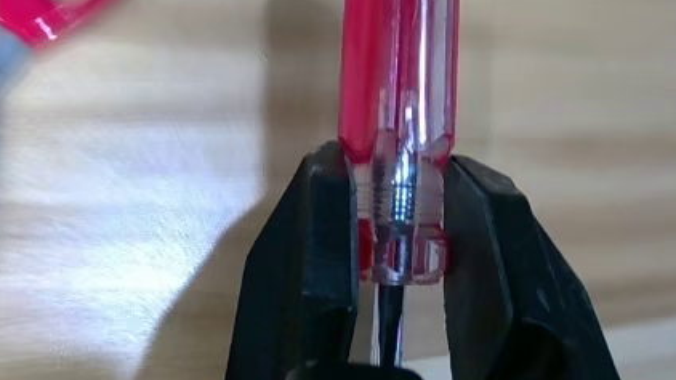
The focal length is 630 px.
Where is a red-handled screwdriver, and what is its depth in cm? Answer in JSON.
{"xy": [398, 93], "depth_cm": 11.5}
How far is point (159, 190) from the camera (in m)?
0.137
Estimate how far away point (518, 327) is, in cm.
7.8
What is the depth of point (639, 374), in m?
0.156
